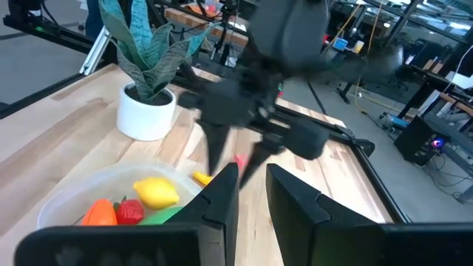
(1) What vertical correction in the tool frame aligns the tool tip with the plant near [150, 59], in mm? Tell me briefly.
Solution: It's 30 mm up.
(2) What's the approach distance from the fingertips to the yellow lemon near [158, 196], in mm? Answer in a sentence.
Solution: Moving straight along its axis, the tool tip reaches the level of the yellow lemon near [158, 196] after 161 mm.
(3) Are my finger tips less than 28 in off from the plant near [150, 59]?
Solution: yes
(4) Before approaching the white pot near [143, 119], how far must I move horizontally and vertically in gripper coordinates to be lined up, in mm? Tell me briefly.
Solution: You'd move 167 mm left and 68 mm down.
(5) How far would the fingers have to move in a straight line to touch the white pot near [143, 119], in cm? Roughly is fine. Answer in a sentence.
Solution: The distance from the fingertips to the white pot near [143, 119] is 35 cm.
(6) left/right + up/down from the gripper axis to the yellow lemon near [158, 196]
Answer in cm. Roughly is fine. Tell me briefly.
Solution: Move 11 cm left and 13 cm down.
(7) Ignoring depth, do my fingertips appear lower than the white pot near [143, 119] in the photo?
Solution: Yes.
